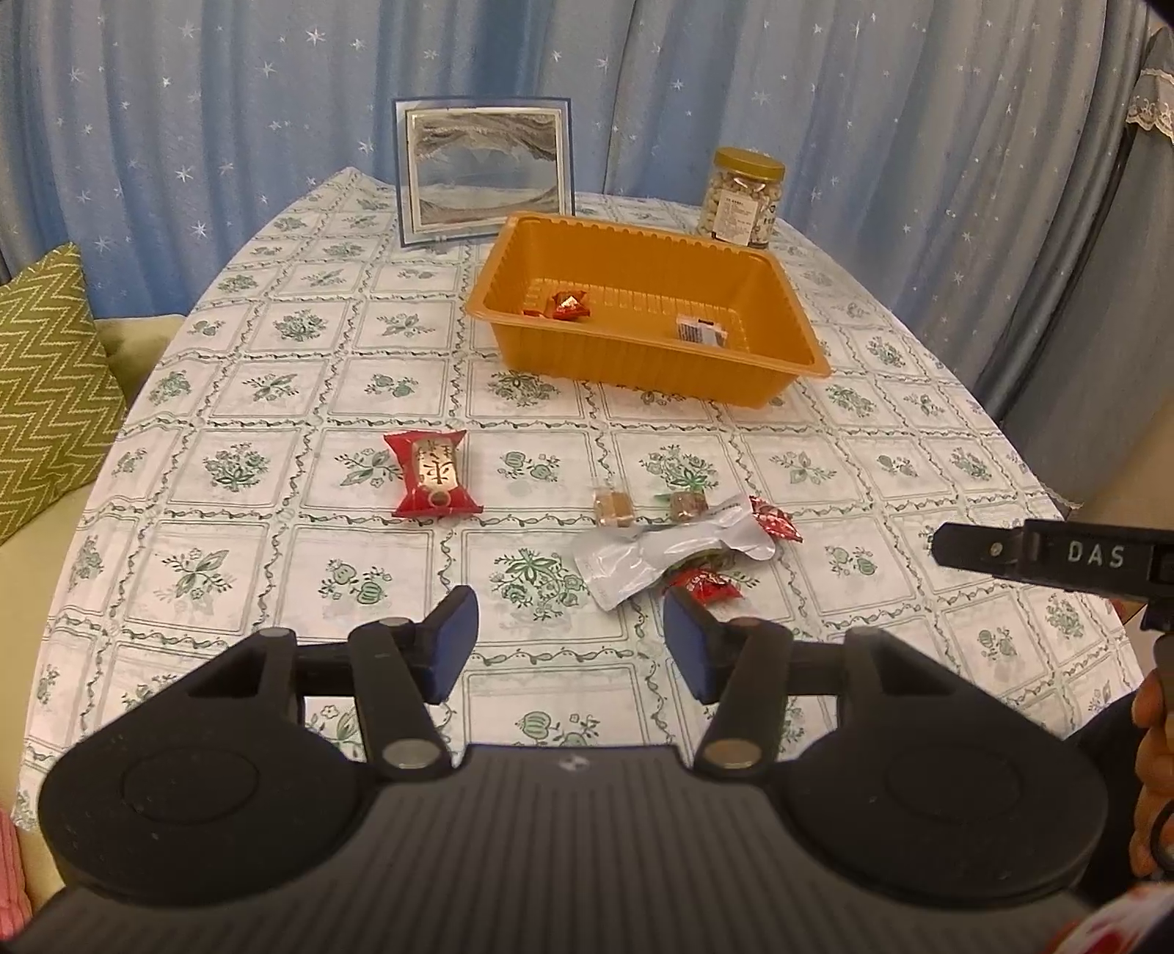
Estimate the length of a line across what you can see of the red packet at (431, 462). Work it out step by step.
Real size ≈ 5.1 cm
Edges: (428, 431), (438, 518)
Apparent size = √((438 − 428)² + (518 − 431)²) = 88 px
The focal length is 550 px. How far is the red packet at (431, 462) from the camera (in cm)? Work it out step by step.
Distance from the camera = focal length × real size ÷ apparent size = 550 × 5.1 ÷ 88 = 31.9 cm
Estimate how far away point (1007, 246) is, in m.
0.950
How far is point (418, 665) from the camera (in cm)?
9.2
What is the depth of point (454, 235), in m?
0.566
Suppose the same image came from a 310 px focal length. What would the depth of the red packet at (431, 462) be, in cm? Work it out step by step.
Distance from the camera = focal length × real size ÷ apparent size = 310 × 5.1 ÷ 88 = 18.0 cm
